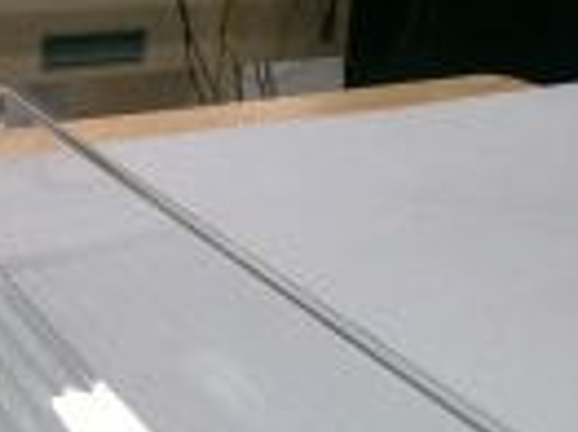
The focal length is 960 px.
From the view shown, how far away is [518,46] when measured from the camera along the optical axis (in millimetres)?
1627

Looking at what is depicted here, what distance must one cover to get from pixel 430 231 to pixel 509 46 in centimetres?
124.3

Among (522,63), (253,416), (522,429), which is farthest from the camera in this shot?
(522,63)

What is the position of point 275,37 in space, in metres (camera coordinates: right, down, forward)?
(-0.030, -0.360, 1.946)

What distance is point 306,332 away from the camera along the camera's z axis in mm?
221

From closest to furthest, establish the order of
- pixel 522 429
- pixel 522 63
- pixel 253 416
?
pixel 253 416 < pixel 522 429 < pixel 522 63

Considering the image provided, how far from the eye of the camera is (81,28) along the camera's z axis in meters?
1.655

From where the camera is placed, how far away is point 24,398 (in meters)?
0.291

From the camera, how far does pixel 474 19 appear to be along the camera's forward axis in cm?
167.5

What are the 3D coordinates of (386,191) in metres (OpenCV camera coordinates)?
(0.046, -0.013, 0.506)

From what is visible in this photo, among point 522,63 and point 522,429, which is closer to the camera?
point 522,429

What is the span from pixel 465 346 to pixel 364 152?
204 millimetres

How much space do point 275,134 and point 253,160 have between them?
4.9 cm

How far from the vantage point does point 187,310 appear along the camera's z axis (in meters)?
0.258

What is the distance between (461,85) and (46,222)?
533 mm

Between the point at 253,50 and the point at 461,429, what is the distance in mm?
1772

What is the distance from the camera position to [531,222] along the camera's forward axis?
1.621ft

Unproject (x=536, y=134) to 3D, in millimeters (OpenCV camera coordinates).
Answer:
(144, -51, 622)

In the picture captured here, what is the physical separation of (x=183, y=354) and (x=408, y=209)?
0.243m

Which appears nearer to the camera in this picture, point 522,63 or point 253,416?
point 253,416

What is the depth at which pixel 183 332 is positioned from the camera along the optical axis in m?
0.263

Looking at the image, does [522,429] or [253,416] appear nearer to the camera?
[253,416]

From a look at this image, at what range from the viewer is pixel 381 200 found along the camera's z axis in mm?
497
